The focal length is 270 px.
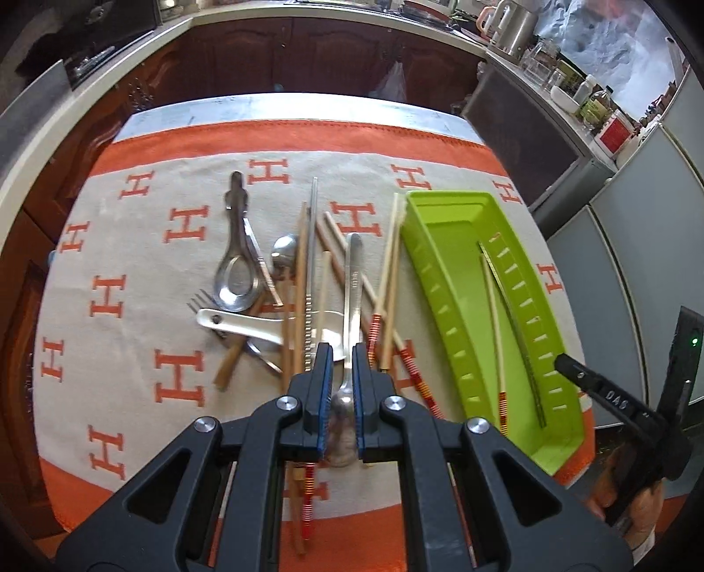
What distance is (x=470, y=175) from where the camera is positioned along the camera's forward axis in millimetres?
350

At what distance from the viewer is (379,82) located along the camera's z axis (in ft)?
2.73

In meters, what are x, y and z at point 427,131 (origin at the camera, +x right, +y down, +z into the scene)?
(0.134, -0.235, 0.381)

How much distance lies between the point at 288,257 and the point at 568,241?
726 millimetres

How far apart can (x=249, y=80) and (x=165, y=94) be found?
1.126 ft

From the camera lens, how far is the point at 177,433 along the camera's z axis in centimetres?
15.4

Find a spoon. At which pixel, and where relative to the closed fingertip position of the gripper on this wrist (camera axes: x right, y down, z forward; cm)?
(352, 282), offset (0.7, -2.9, 10.7)

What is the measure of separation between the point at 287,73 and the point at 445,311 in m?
0.98

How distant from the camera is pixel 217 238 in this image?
0.24m

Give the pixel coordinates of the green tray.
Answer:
(445,247)

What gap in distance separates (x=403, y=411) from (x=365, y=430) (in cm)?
1.3

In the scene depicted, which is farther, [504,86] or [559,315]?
[504,86]

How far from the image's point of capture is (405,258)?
261 millimetres

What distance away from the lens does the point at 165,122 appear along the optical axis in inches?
12.34

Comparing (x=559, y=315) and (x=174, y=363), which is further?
(x=559, y=315)

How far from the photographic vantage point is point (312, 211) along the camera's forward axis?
266mm

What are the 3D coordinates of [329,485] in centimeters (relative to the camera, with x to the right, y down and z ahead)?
(-1.1, 15.8, 15.9)

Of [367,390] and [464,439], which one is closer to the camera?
[464,439]

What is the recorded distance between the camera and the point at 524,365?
0.23 m
